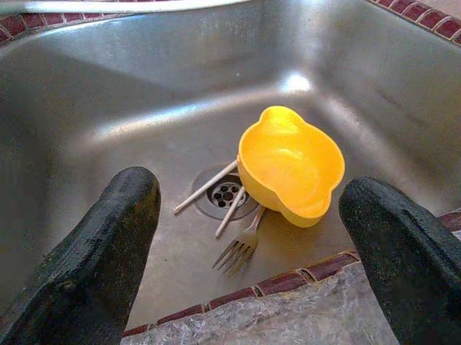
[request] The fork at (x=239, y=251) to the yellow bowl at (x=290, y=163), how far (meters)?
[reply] It's about 0.104 m.
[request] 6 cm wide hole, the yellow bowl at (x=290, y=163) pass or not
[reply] no
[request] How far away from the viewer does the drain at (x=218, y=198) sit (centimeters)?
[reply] Maybe 32.7 cm.
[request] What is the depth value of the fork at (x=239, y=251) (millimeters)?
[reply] Depth: 286 mm.
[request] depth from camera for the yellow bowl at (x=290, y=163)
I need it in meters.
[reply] I'd say 0.299 m.
